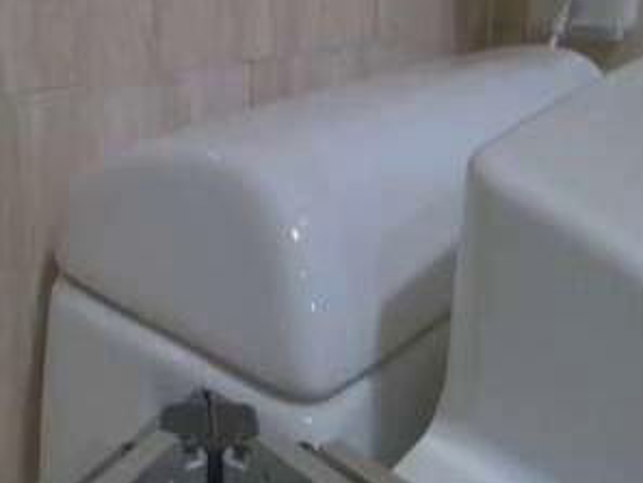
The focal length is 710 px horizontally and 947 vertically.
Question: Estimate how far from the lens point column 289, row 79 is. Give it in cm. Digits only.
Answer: 52

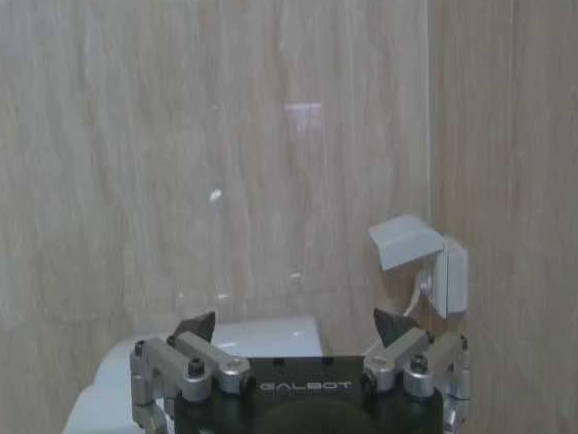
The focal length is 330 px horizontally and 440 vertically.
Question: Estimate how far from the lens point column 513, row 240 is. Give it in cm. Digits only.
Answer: 46

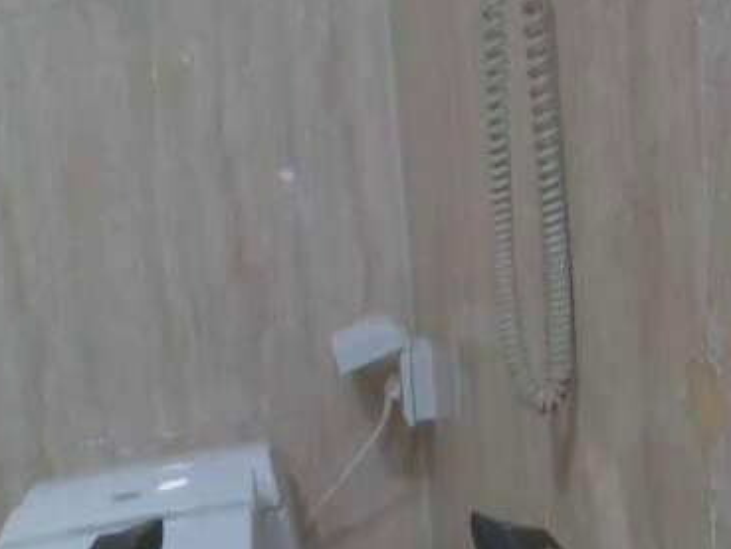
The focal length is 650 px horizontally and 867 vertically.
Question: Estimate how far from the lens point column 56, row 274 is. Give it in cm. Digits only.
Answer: 107

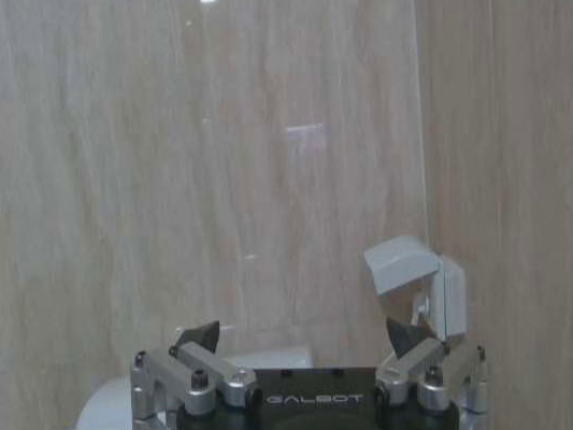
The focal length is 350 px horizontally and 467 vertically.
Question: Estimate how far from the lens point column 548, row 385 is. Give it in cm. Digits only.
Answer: 40

